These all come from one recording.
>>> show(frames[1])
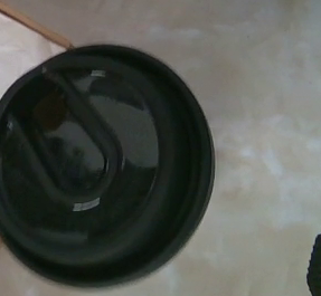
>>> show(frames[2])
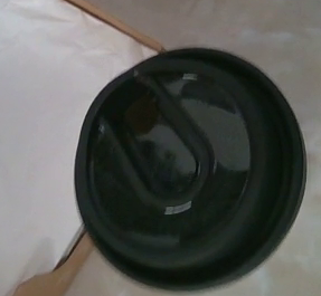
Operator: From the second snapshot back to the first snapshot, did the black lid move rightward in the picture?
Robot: No.
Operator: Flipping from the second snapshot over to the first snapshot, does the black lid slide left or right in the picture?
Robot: Left.
